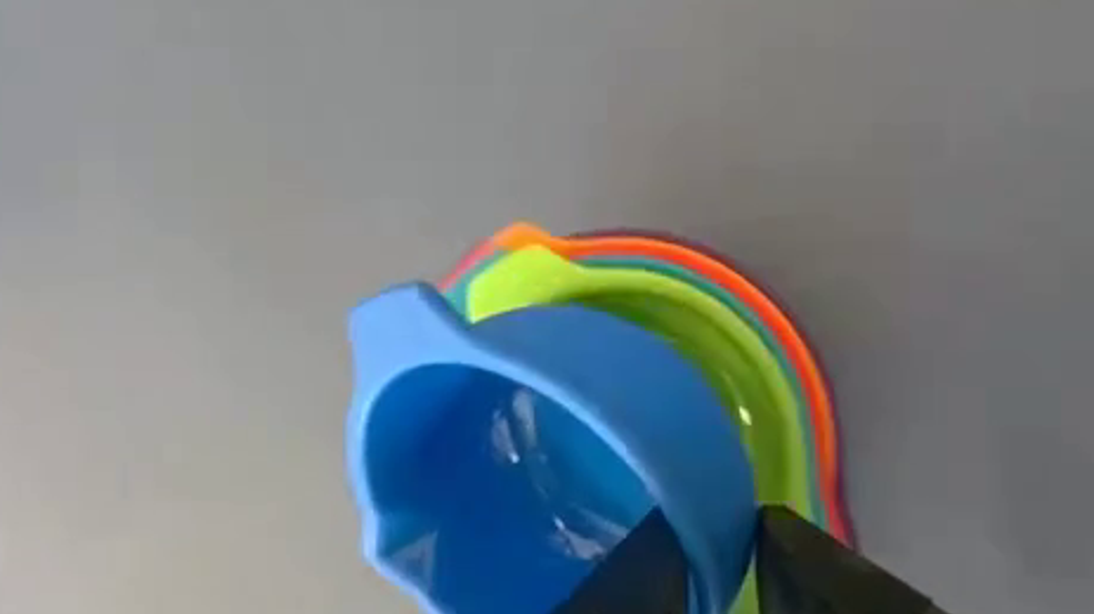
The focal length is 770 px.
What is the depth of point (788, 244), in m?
0.187
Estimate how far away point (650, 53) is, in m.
0.188
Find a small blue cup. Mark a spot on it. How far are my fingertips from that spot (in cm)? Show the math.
Where the fingertips would meet: pixel (722, 539), depth ≈ 11.0 cm
Small blue cup: pixel (537, 423), depth ≈ 13.2 cm
Forward = object depth - fingertip depth = 13.2 - 11.0 = 2.2 cm
Right of the fingertips ≈ -3.0 cm
Down from the fingertips ≈ -1.6 cm
Total distance = sqrt(forward^2 + right^2 + down^2) = sqrt(2.2^2 + (-3.0)^2 + (-1.6)^2) = 4.0 cm
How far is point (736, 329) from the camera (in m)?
0.131
